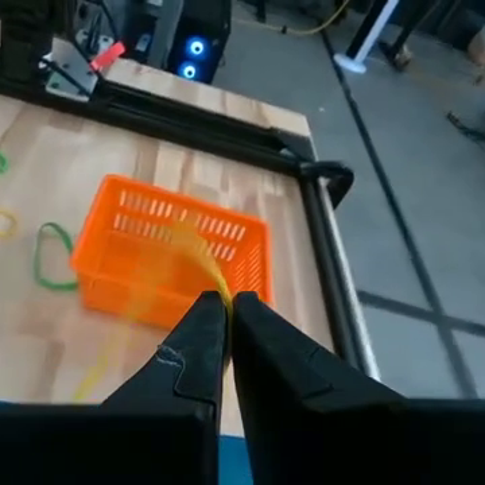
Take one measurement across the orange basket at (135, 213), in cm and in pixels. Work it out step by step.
Physical span ≈ 15.0 cm
Edge pixels: (81, 235), (270, 290)
Apparent span = √((270 − 81)² + (290 − 235)²) = 197 px
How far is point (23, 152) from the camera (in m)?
0.453
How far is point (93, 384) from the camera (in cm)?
30.7
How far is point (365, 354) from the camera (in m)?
0.377
